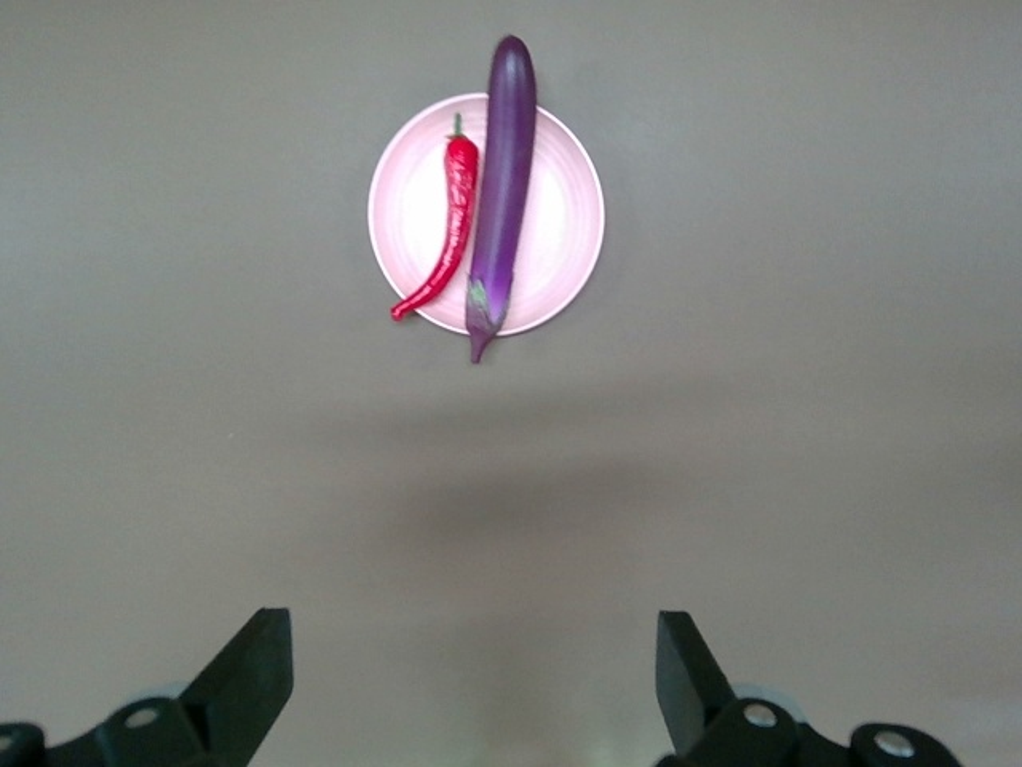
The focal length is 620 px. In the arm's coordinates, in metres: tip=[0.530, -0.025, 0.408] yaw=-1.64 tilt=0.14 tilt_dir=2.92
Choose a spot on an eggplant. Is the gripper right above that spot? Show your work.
Eggplant: pixel (513, 79)
Spot straight below the gripper: (513, 357)
Offset right in the picture ~ 0.007 m
Offset up in the picture ~ 0.223 m
Picture right, in the arm's axes = (cos(yaw), sin(yaw)) = (cos(-1.64), sin(-1.64)) = (-0.069, -0.998)
Picture up, in the arm's axes = (-sin(yaw), cos(yaw)) = (0.998, -0.069)
Move = offset right * picture right + offset up * picture up = 0.007 * (-0.069, -0.998) + 0.223 * (0.998, -0.069) = (0.222, -0.022) m
Target = tip + move = (0.530, -0.025) + (0.222, -0.022) = (0.752, -0.047) m
Length of the move = sqrt(0.222**2 + (-0.022)**2) = 0.223 m
Lined up (within 0.02 m)? 0.223 >= 0.02, so no
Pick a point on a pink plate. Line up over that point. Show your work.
Pink plate: pixel (562, 227)
Spot straight below the gripper: (513, 357)
Offset right in the picture ~ 0.046 m
Offset up in the picture ~ 0.114 m
Picture right, in the arm's axes = (cos(yaw), sin(yaw)) = (cos(-1.64), sin(-1.64)) = (-0.069, -0.998)
Picture up, in the arm's axes = (-sin(yaw), cos(yaw)) = (0.998, -0.069)
Move = offset right * picture right + offset up * picture up = 0.046 * (-0.069, -0.998) + 0.114 * (0.998, -0.069) = (0.111, -0.054) m
Target = tip + move = (0.530, -0.025) + (0.111, -0.054) = (0.641, -0.079) m
Length of the move = sqrt(0.111**2 + (-0.054)**2) = 0.123 m
Lined up already (within 0.02 m)? 0.123 >= 0.02, so no
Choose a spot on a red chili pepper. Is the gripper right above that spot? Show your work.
Red chili pepper: pixel (463, 152)
Spot straight below the gripper: (513, 357)
Offset right in the picture ~ -0.035 m
Offset up in the picture ~ 0.176 m
Picture right, in the arm's axes = (cos(yaw), sin(yaw)) = (cos(-1.64), sin(-1.64)) = (-0.069, -0.998)
Picture up, in the arm's axes = (-sin(yaw), cos(yaw)) = (0.998, -0.069)
Move = offset right * picture right + offset up * picture up = -0.035 * (-0.069, -0.998) + 0.176 * (0.998, -0.069) = (0.178, 0.023) m
Target = tip + move = (0.530, -0.025) + (0.178, 0.023) = (0.708, -0.002) m
Length of the move = sqrt(0.178**2 + 0.023**2) = 0.179 m
Lined up (within 0.02 m)? 0.179 >= 0.02, so no
